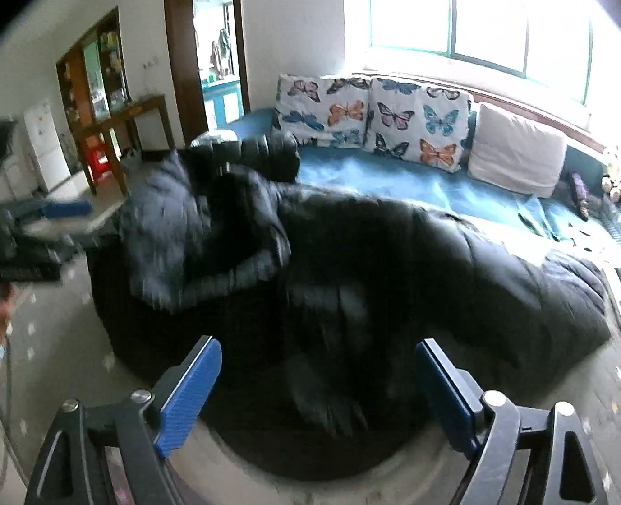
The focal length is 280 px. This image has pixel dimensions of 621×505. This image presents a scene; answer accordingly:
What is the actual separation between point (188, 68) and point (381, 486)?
111.24 inches

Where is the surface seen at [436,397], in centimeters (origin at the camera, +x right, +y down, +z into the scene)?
(4.8, 5.5, 8.7)

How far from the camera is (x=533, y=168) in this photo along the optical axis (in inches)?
46.19

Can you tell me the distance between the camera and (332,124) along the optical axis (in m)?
1.571

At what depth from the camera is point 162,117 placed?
2.163m

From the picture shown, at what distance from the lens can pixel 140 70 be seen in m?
1.854

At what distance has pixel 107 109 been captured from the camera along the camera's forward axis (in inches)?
83.17

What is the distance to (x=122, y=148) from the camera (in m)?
2.395

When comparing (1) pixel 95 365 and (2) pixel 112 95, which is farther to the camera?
(2) pixel 112 95

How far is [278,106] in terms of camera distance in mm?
1607

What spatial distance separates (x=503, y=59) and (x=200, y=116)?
110.61 inches

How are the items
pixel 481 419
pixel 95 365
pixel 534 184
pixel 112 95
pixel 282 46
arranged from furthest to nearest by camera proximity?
pixel 112 95 > pixel 282 46 > pixel 534 184 > pixel 95 365 > pixel 481 419

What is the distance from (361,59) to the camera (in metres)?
1.831

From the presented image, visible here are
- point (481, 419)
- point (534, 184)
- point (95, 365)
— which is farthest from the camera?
point (534, 184)

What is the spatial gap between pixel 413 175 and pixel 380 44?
5.031 ft

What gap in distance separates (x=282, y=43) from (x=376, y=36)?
0.934 meters

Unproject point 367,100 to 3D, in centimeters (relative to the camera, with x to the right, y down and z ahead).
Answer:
(33.8, -91.8, 145.8)

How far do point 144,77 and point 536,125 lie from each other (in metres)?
3.183

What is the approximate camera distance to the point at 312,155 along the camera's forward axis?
1504 millimetres

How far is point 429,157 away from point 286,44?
1.237 metres

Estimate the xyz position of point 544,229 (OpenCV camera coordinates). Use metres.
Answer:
(1.069, -0.119, 0.926)

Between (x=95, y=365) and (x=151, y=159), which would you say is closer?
(x=95, y=365)

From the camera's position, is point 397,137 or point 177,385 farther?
point 397,137
